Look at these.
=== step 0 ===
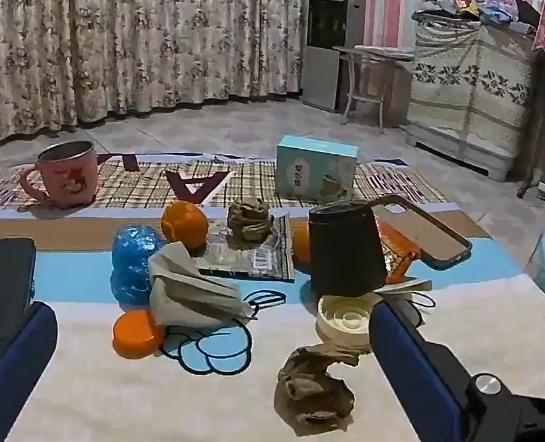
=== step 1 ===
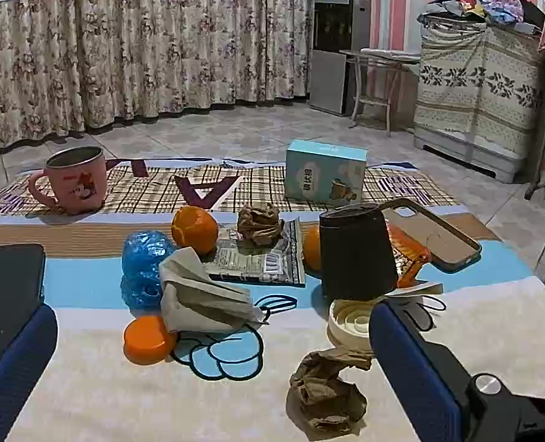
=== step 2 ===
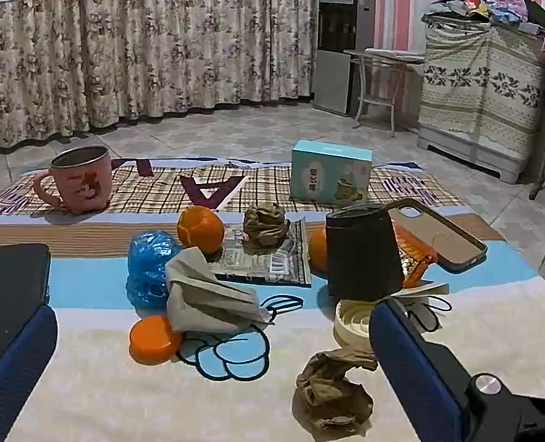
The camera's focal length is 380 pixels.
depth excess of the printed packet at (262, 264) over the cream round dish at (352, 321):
7 centimetres
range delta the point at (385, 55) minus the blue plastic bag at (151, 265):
195 centimetres
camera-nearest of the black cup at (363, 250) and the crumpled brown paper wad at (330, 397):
the crumpled brown paper wad
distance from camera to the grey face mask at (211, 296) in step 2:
29 centimetres
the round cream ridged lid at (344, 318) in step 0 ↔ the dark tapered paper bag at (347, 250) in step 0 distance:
6 centimetres
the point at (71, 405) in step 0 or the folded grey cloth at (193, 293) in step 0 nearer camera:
the point at (71, 405) in step 0
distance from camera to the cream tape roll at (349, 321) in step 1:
32 centimetres
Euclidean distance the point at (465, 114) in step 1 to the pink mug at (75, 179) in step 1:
222 centimetres
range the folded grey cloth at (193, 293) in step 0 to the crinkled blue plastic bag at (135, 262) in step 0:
6 centimetres
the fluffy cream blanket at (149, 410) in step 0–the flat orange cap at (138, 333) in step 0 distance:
7 centimetres
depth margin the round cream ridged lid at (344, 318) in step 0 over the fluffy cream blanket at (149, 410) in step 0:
9 centimetres
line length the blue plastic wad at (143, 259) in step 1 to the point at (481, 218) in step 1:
166 centimetres
